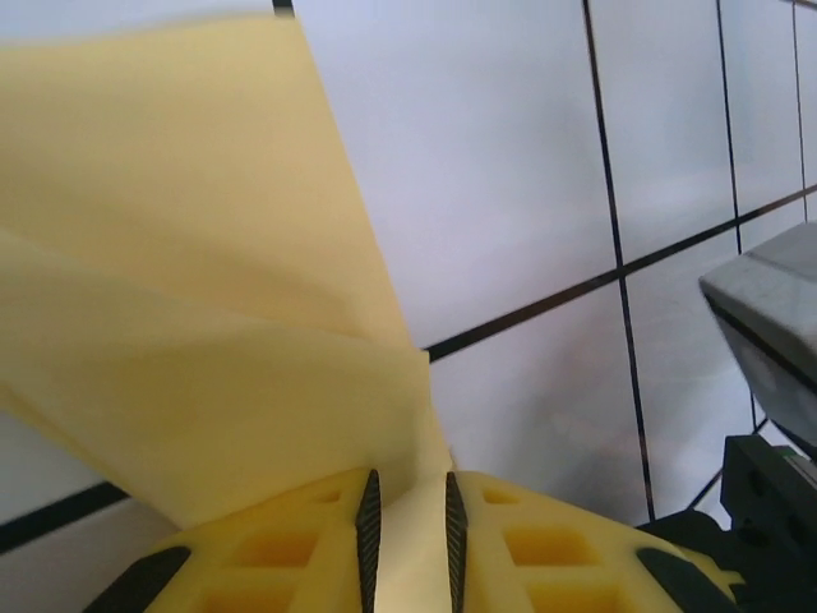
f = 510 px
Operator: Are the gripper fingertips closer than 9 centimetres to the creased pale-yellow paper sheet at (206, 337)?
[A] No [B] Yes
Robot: B
